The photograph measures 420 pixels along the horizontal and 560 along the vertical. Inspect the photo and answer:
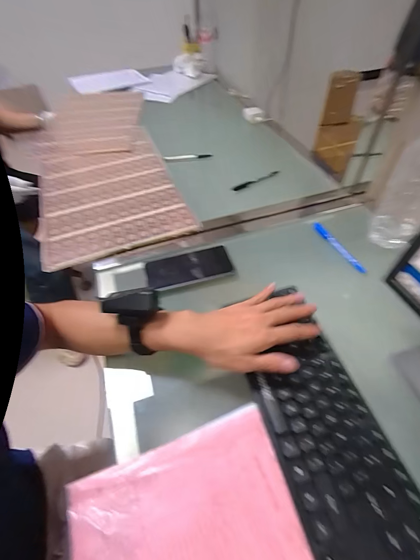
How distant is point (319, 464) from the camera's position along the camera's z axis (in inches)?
11.99

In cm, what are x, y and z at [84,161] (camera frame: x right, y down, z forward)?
(-33.2, -31.6, 76.4)

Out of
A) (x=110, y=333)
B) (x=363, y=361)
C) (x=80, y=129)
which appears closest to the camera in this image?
(x=110, y=333)

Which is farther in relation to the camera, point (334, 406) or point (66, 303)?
point (66, 303)

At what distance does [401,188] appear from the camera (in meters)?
0.468

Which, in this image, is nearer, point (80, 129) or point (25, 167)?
point (80, 129)

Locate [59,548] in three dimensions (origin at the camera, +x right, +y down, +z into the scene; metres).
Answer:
(-0.205, 0.365, 0.391)

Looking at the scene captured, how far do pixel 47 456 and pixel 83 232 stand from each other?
15.90 inches

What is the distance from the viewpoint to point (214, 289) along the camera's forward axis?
1.618 ft

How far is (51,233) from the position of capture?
58.8cm

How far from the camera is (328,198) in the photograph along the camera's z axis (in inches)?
25.46

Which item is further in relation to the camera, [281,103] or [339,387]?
[281,103]

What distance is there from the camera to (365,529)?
0.272 m

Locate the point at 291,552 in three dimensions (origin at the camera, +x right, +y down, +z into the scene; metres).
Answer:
(0.080, 0.266, 0.281)

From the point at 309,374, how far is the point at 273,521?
0.522ft

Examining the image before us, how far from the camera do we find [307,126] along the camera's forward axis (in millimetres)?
1335

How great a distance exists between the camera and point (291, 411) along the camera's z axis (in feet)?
1.118

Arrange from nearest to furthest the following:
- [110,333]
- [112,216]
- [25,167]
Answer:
[110,333], [112,216], [25,167]

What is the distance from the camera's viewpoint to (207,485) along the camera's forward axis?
1.034ft

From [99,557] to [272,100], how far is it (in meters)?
1.523

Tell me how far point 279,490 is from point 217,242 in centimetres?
39.9

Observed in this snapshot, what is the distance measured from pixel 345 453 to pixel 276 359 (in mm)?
118

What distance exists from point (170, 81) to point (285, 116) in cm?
54.4
